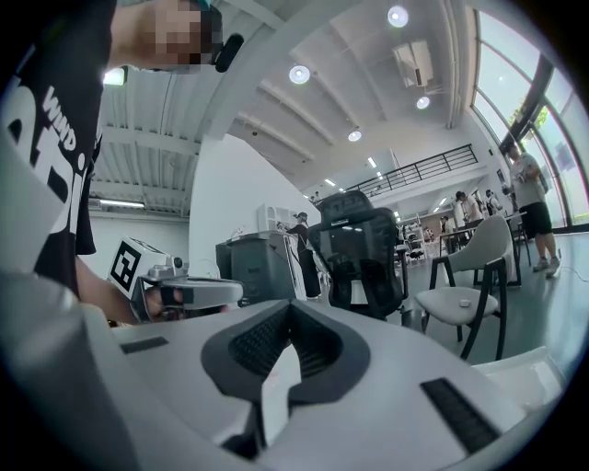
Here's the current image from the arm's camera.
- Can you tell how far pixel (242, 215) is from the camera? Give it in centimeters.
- 237.5 centimeters, roughly.
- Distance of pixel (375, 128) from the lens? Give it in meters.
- 4.406 meters from the camera.
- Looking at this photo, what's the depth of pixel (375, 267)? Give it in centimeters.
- Roughly 72.6 centimeters.
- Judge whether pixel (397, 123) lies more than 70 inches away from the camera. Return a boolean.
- true
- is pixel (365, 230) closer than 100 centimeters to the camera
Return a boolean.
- true
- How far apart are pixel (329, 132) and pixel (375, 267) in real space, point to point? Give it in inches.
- 250.3 inches or so.
